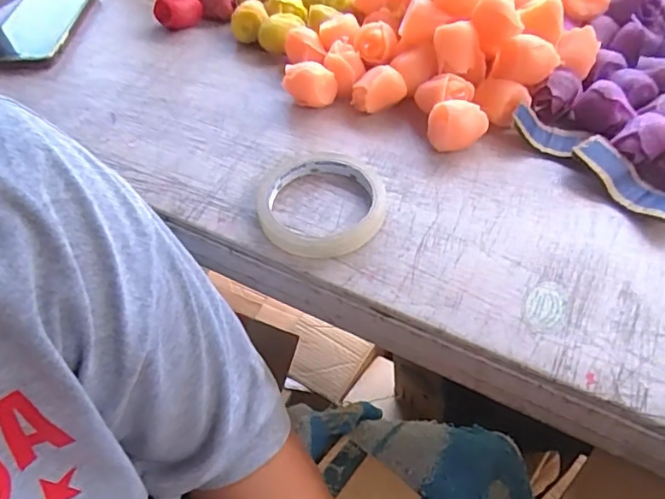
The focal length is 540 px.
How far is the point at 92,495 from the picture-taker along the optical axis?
270 millimetres

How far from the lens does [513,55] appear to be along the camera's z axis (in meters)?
0.44

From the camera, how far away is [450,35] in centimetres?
43.5

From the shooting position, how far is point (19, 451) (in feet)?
0.75

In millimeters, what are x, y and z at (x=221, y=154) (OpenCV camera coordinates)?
(-90, -77, 440)

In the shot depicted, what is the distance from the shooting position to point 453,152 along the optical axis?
0.43 metres

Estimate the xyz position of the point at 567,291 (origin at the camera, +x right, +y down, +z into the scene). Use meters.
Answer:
(0.150, 0.027, 0.347)

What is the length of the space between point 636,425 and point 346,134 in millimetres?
293

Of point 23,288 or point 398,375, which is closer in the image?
point 23,288

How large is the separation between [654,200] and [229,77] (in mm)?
372

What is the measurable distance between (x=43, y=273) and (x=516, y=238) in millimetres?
291

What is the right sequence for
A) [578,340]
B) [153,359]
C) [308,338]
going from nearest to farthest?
[153,359] < [578,340] < [308,338]

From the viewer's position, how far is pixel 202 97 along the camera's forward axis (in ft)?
1.60

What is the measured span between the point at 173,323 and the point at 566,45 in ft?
1.29

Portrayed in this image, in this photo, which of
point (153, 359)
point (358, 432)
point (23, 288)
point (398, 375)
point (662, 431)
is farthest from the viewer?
point (398, 375)

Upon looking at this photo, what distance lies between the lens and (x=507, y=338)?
1.073 feet

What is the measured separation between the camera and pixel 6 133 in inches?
7.99

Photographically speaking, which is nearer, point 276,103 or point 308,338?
point 276,103

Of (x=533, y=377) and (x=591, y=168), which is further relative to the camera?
(x=591, y=168)

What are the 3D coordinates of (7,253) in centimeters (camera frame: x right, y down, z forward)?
(-11.6, 0.1, 19.3)

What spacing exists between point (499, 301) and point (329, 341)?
59.1 cm

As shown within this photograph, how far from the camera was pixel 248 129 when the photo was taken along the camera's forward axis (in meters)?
0.46

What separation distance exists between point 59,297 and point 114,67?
0.39 metres
